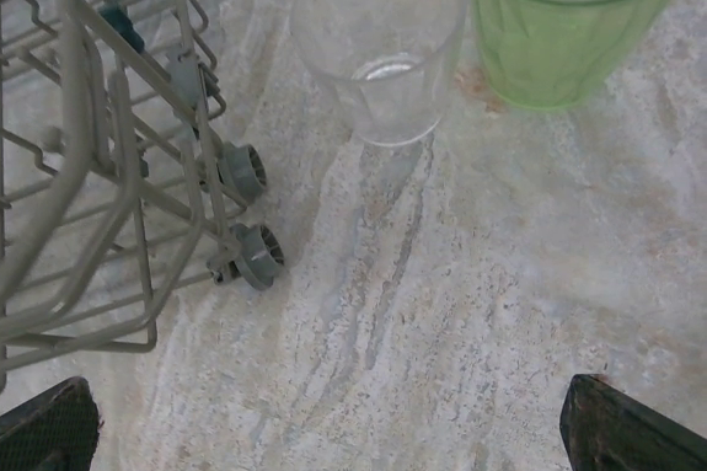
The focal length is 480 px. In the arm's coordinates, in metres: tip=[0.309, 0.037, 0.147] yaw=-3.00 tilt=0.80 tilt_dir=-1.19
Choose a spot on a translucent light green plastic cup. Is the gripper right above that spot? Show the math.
Translucent light green plastic cup: at (557, 28)
Where the gripper would land: (402, 392)
Gap right in the picture ≈ 0.071 m
Gap up in the picture ≈ 0.125 m
Picture right, in the arm's axes = (cos(yaw), sin(yaw)) = (cos(-3.00), sin(-3.00)) = (-0.990, -0.141)
Picture up, in the arm's axes = (-sin(yaw), cos(yaw)) = (0.141, -0.990)
Move = gap right × picture right + gap up × picture up = 0.071 × (-0.990, -0.141) + 0.125 × (0.141, -0.990) = (-0.053, -0.134) m
Target = tip + move = (0.309, 0.037) + (-0.053, -0.134) = (0.256, -0.097) m
Distance to move = √((-0.053)² + (-0.134)²) = 0.144 m
Lined up (within 0.02 m)? 0.144 ≥ 0.02, so no
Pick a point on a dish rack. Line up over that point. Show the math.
Dish rack: at (49, 226)
Where the gripper would land: (402, 392)
Gap right in the picture ≈ -0.060 m
Gap up in the picture ≈ 0.037 m
Picture right, in the arm's axes = (cos(yaw), sin(yaw)) = (cos(-3.00), sin(-3.00)) = (-0.990, -0.141)
Picture up, in the arm's axes = (-sin(yaw), cos(yaw)) = (0.141, -0.990)
Move = gap right × picture right + gap up × picture up = -0.060 × (-0.990, -0.141) + 0.037 × (0.141, -0.990) = (0.065, -0.028) m
Target = tip + move = (0.309, 0.037) + (0.065, -0.028) = (0.374, 0.009) m
Distance to move = √(0.065² + (-0.028)²) = 0.071 m
Lined up before moving (within 0.02 m)? 0.071 ≥ 0.02, so no
